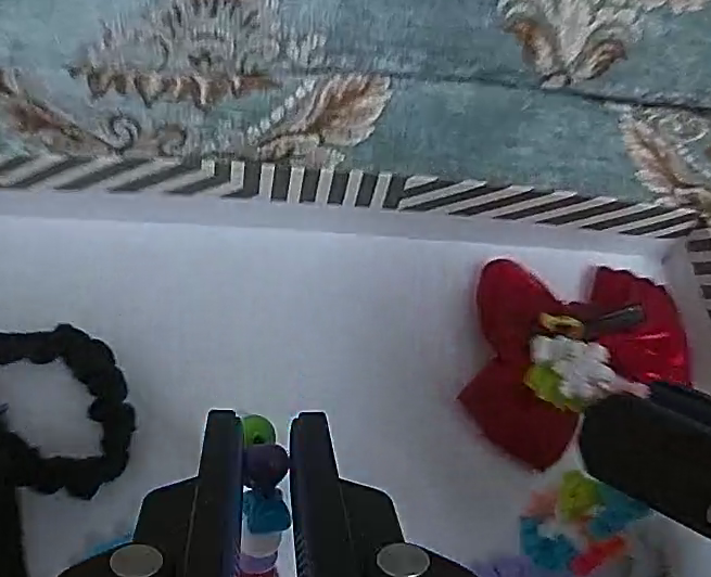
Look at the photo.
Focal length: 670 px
**Question:** How far back from the lens is the spot at pixel (x=112, y=74), in millimetres?
**Answer:** 268

**Question:** Quick one: the spot at pixel (x=437, y=263) nearer the lens than the spot at pixel (x=137, y=369)?
**Answer:** no

**Question:** Which object has the greater depth, the spot at pixel (x=657, y=552) or the spot at pixel (x=448, y=9)?
**Answer:** spot at pixel (x=448, y=9)

**Question:** Range to the spot at pixel (x=429, y=325), in millimetres?
**Answer:** 259

**Question:** How long would a straight line from the spot at pixel (x=448, y=9) to the spot at pixel (x=124, y=486) be, in millimetres?
**Answer:** 238

